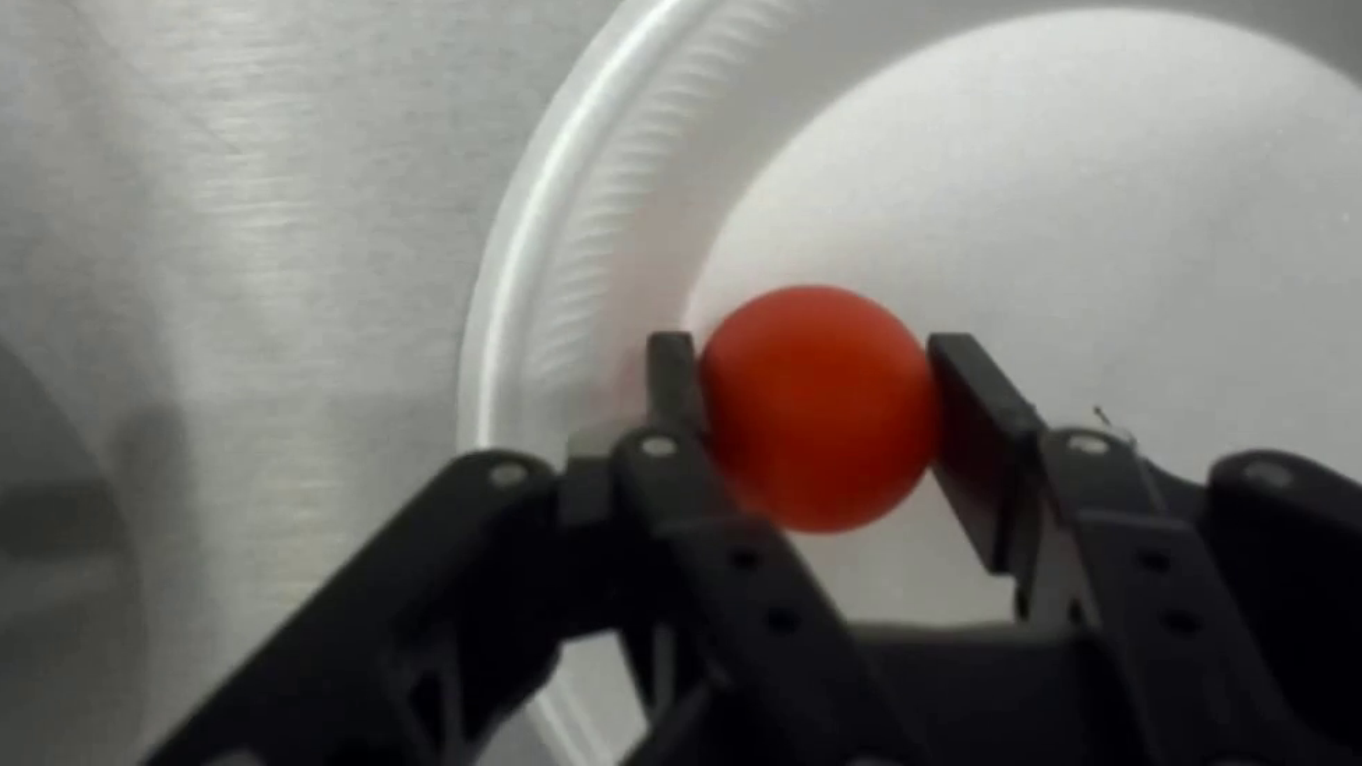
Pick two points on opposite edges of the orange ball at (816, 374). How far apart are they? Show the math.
Actual size: about 3.8 cm
Opposite edges: (803, 286), (841, 530)
Apparent size = sqrt((841 - 803)^2 + (530 - 286)^2) = 247 px
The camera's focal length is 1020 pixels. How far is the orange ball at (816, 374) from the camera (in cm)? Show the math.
Distance = focal length * actual size / apparent size = 1020 * 3.8 / 247 = 15.7 cm
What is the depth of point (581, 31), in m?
0.18
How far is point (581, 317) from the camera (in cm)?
17.5
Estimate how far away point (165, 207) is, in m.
0.20
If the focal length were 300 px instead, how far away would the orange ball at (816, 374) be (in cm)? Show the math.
Distance = focal length * actual size / apparent size = 300 * 3.8 / 247 = 4.6 cm
